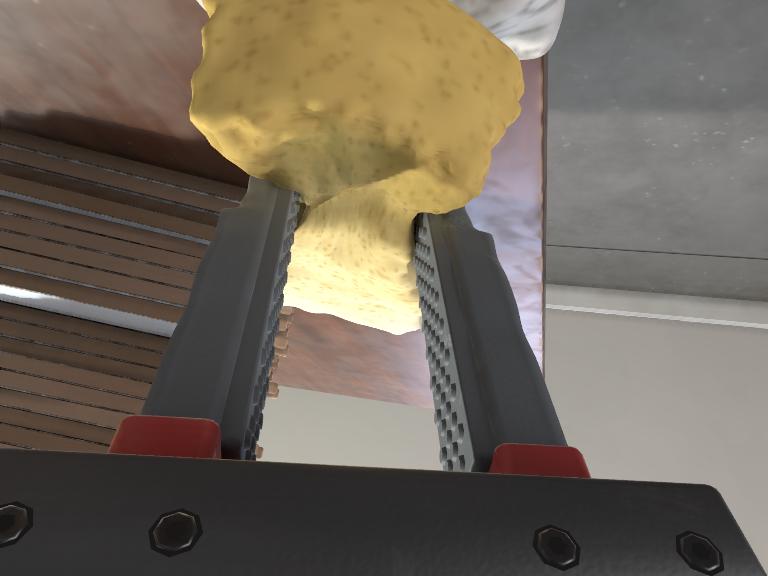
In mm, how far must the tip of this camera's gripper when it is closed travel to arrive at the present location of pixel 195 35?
169

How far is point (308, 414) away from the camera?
7.865ft

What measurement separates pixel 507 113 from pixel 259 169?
0.06 meters

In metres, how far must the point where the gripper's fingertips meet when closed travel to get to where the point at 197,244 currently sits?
0.26

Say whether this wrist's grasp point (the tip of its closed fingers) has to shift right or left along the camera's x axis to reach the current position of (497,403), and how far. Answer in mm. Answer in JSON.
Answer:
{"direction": "right", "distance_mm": 25}

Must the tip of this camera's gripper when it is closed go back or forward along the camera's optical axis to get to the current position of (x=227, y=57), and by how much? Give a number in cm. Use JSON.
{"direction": "back", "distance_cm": 4.5}

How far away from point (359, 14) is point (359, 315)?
0.400 feet

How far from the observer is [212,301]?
0.10 meters

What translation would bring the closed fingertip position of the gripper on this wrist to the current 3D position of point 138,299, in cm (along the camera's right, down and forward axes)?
(-15.1, 3.7, 22.0)

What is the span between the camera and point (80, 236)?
390 mm

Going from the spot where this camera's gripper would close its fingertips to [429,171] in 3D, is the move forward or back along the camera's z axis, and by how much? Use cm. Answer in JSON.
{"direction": "back", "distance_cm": 4.5}

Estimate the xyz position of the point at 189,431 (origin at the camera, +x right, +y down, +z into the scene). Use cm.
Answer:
(-2.4, 1.8, 7.4)

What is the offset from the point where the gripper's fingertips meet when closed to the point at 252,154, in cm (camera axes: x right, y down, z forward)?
(-1.9, 0.3, -4.5)

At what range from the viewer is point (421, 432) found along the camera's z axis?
2.26 metres

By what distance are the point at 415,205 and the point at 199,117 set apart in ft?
0.16

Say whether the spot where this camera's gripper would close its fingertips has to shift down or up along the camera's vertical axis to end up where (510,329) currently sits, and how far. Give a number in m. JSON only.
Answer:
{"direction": "down", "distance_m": 0.037}

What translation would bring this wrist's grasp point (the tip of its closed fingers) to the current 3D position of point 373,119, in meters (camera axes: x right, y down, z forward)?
(0.006, -0.004, -0.048)

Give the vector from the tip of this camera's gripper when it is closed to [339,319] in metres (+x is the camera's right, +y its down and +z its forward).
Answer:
(-0.042, 0.065, 0.498)

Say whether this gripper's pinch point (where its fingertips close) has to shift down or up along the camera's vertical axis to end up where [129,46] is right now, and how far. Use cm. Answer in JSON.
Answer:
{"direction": "up", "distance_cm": 9.2}

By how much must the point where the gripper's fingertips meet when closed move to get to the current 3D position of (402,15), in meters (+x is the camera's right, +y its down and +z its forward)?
(0.012, -0.028, -0.040)
